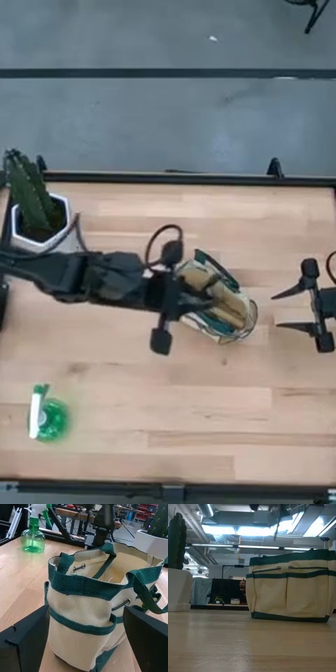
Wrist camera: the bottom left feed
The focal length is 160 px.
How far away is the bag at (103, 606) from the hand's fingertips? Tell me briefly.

It's 48mm.

